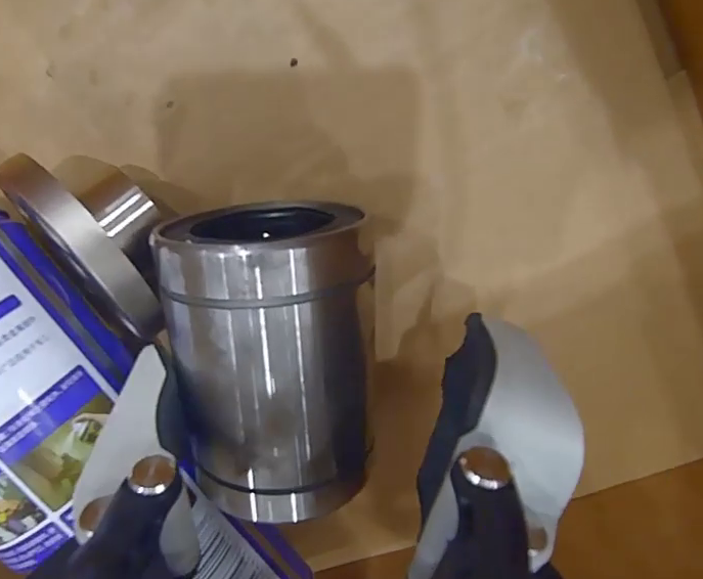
Prompt: what is distance of the surface at [665, 63] to the camera
(in millimetres)
Response: 122 mm

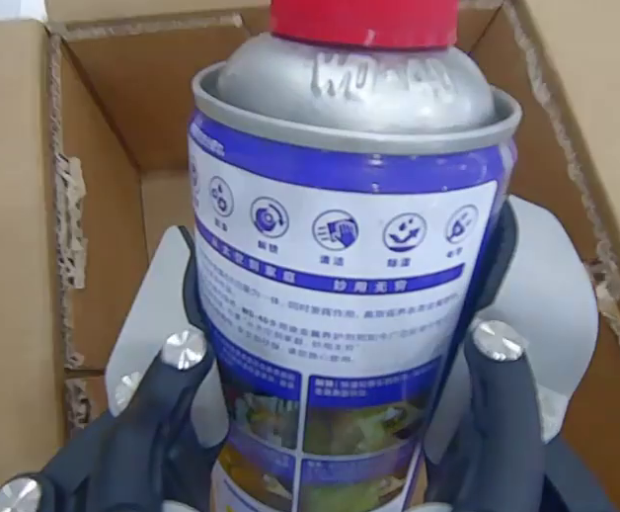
Prompt: what is distance of the surface at [370, 361] to the camera
(in millimetres)
Response: 89 mm

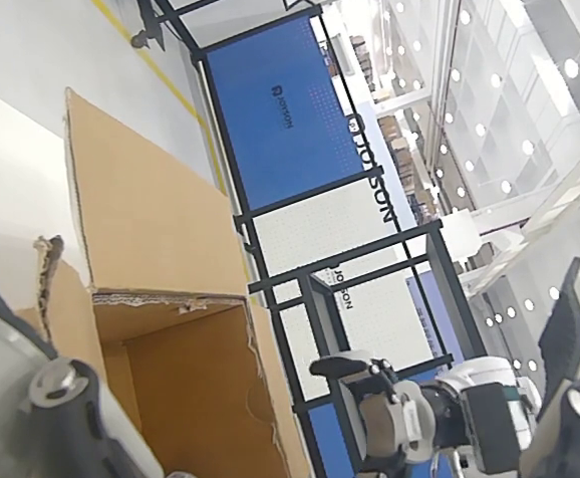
Prompt: what is distance of the surface at [269, 97] to the camera
(in millimetres)
Response: 3820 mm

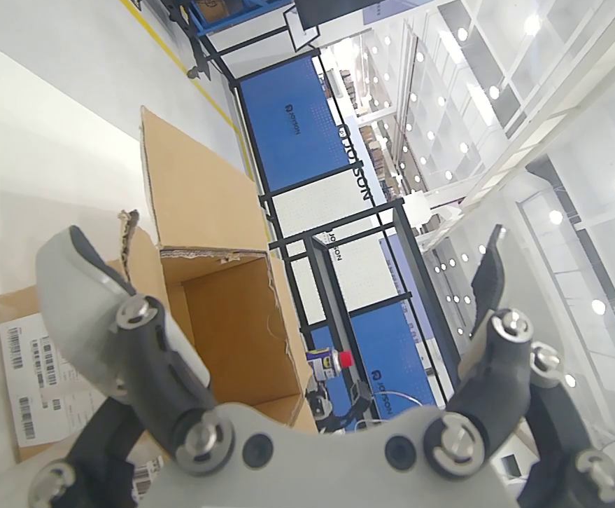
Prompt: what is distance of the box @ [220, 288] to the camera
(in millimetres)
Response: 574 mm

